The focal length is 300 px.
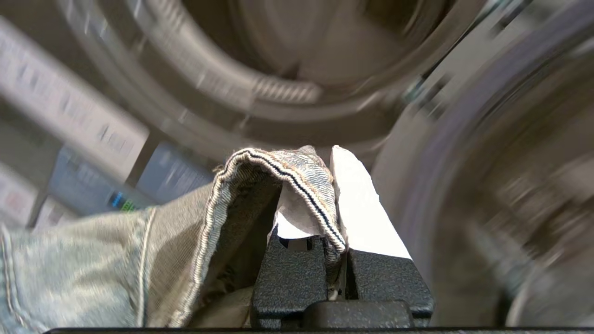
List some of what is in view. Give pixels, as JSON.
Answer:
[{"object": "drum", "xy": [287, 56]}]

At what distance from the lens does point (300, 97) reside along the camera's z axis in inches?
15.20

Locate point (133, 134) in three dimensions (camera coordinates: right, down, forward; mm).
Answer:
(-229, -47, 419)

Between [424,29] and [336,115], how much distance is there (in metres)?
0.13

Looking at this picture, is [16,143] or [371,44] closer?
[371,44]

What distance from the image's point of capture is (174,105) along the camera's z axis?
15.40 inches

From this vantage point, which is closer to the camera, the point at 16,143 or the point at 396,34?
the point at 396,34

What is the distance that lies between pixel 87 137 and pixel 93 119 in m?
0.04

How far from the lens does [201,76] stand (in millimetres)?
391

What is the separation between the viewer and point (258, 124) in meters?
0.40

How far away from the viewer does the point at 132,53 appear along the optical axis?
0.38 metres

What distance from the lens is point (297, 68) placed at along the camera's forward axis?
38.0cm

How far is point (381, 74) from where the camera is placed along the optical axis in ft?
1.16

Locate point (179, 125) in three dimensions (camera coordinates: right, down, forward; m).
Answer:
(-0.155, -0.056, 0.395)

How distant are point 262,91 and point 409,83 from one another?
0.584 feet

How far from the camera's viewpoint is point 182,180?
43.8cm

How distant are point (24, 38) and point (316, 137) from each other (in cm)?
39.6
